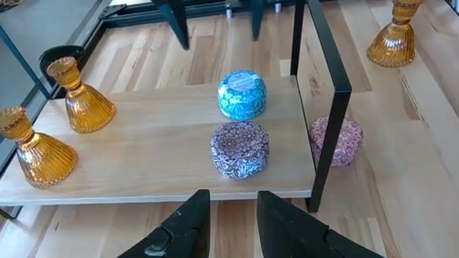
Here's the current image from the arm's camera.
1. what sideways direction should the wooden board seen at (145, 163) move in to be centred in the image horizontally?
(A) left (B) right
B
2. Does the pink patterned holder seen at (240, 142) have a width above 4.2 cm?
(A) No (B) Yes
B
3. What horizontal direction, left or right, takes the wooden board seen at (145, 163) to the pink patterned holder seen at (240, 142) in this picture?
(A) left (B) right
B
